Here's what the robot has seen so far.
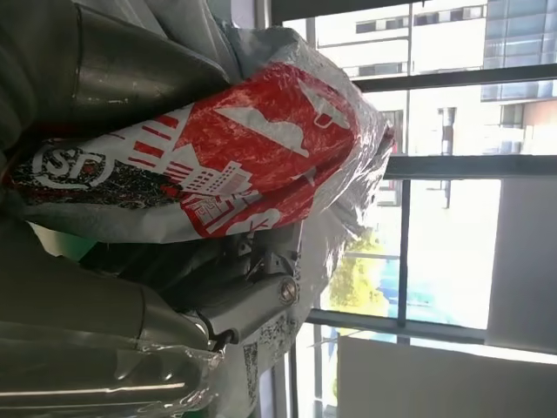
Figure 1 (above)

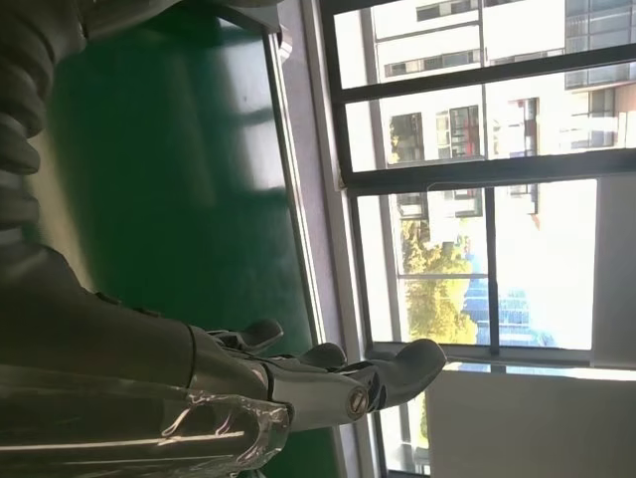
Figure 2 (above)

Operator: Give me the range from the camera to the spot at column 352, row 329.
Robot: About 2.54m
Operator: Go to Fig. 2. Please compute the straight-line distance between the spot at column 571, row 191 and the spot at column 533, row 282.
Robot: About 0.52m
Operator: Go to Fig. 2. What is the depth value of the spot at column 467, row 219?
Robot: About 2.40m
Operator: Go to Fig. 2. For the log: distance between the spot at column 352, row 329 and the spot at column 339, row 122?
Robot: About 1.21m
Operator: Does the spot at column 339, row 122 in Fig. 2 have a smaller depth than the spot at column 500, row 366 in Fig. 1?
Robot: No
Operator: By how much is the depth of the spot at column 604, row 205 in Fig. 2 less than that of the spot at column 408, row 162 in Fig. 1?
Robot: 0.33m
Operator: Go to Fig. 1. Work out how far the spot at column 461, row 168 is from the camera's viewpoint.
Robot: About 2.12m
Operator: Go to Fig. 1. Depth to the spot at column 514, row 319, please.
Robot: About 2.03m
